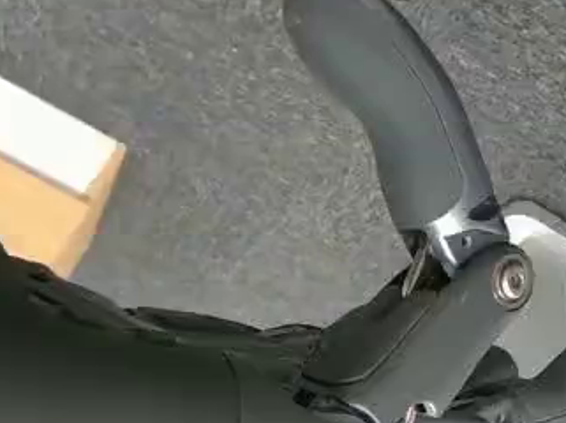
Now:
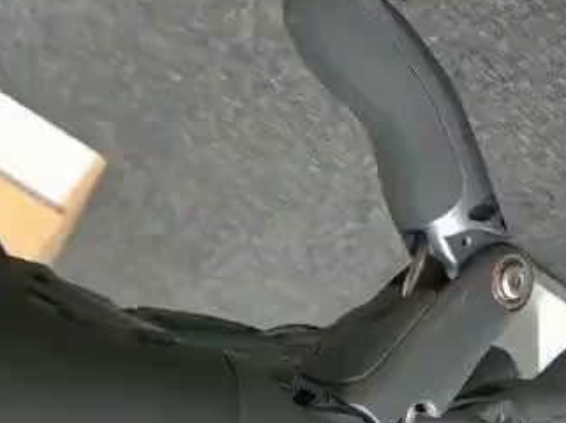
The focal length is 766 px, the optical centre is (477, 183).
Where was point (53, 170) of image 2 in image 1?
[74, 160]
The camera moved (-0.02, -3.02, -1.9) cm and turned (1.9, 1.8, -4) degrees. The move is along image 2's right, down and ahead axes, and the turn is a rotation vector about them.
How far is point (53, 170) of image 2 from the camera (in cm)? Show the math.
In image 1: (74, 160)
Lens distortion: small
Without the rotation = (74, 160) rotated by (-1.9, -1.8, 4) degrees = (45, 156)
Disparity in y = 156 - 170 = -14 px
Pixels from centre = 156 - 183 = -27 px
Depth = (focal length * move down - pixels from centre * move ahead) / disparity = (766 * (-3.02) - (-27) * (-1.9)) / (-14) = (-2313.32 - 51.3) / (-14) = -2364.62 / (-14) = 168.9 cm
